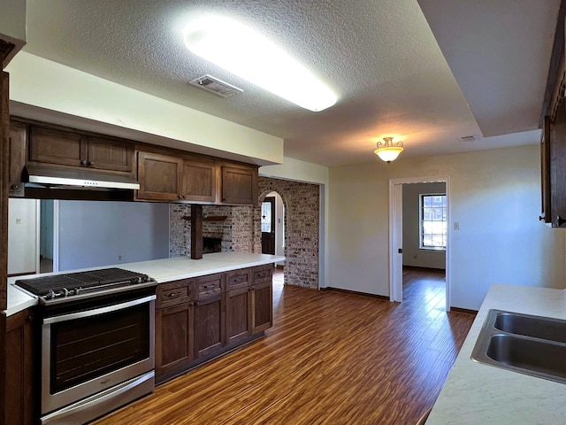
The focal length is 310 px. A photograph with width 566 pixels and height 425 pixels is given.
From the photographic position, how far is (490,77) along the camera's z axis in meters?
1.58

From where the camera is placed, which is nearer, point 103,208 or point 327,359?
point 327,359

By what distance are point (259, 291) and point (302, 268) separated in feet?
9.41

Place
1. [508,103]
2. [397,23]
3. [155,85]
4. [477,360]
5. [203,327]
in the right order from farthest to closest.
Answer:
[203,327] > [155,85] > [508,103] > [397,23] > [477,360]

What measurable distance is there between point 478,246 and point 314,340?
284cm

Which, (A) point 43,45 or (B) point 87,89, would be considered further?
(B) point 87,89

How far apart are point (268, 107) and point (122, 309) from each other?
199 centimetres

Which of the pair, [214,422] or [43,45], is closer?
[43,45]

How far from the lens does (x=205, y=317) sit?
3.02m

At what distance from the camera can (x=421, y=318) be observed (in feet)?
14.6

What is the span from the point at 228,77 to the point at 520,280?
15.1 ft

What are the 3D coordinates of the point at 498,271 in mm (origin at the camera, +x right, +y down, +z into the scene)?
(3057, 835, 4410)

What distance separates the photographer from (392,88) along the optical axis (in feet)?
7.50

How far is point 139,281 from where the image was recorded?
8.07 feet

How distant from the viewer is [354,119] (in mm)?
2998

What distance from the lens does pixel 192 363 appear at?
2965mm

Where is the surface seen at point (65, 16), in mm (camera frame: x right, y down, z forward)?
(-1047, -944, 1498)

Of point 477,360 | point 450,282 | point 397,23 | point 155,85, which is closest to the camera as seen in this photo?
point 477,360

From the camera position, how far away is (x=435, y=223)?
8.38 m

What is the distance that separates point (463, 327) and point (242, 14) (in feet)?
14.4

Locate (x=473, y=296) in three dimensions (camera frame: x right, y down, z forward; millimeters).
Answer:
(2827, 1240, 4609)

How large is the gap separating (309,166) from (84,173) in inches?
150

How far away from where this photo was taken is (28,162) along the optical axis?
205 centimetres
